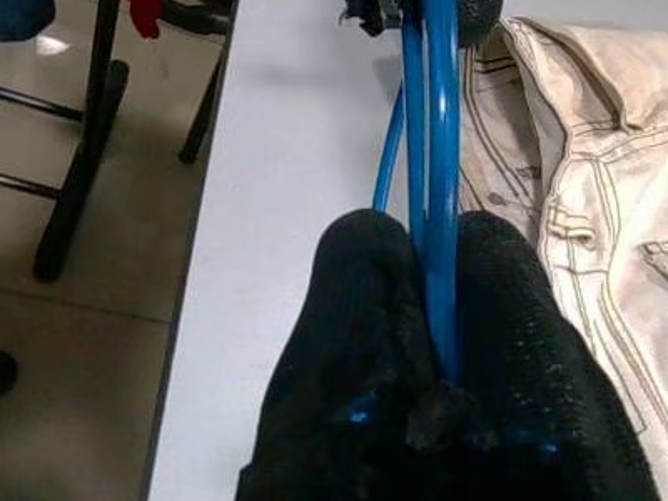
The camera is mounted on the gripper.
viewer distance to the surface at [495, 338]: 6.6 centimeters
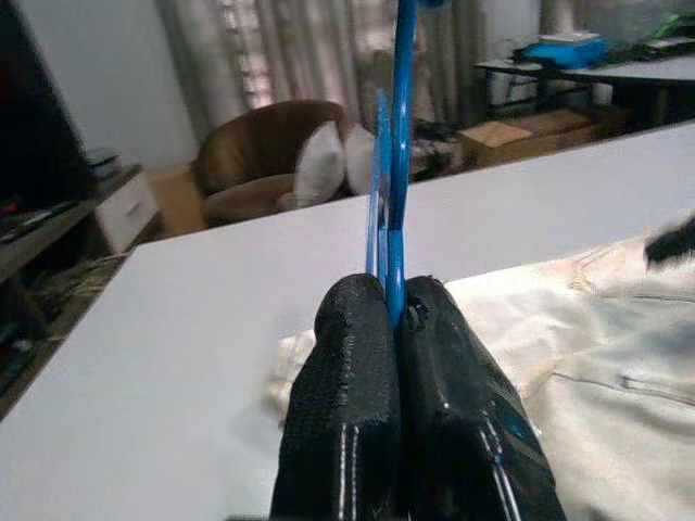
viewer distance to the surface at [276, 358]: 40.1 centimeters
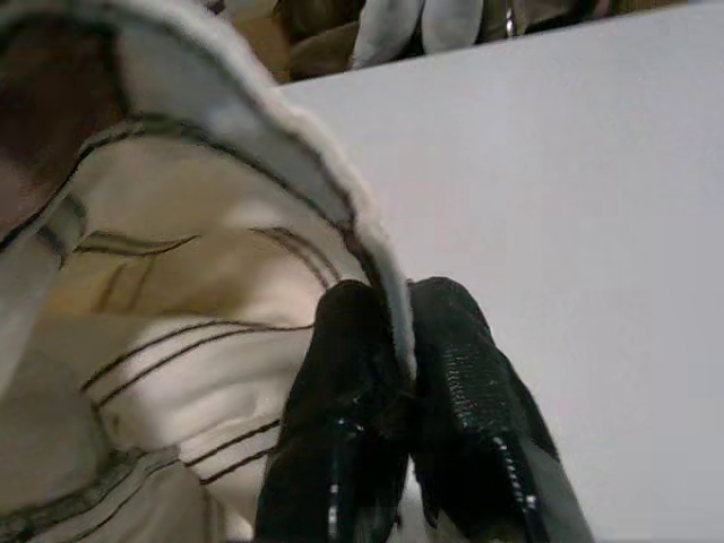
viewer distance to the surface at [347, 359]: 6.2 centimeters
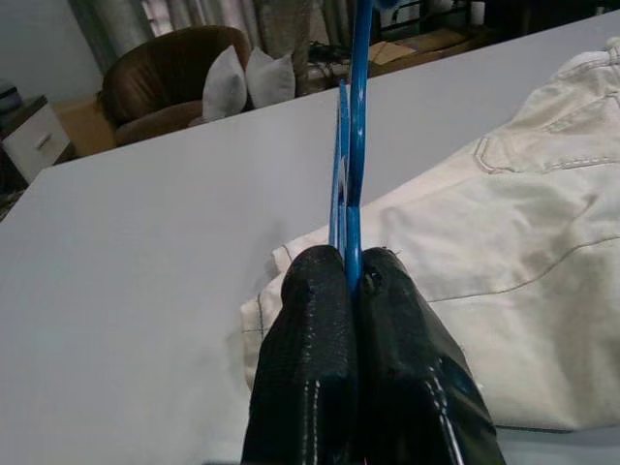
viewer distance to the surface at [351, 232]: 8.8 centimeters
